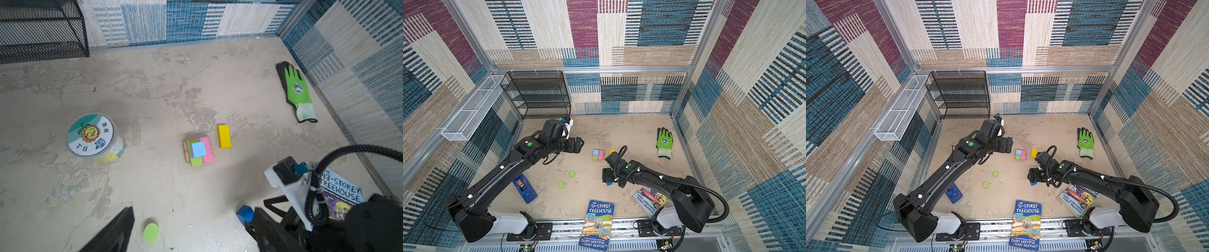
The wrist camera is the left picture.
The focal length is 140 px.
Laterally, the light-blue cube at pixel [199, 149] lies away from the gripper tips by 0.016 meters right.
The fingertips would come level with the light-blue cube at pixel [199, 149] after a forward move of 0.202 meters.
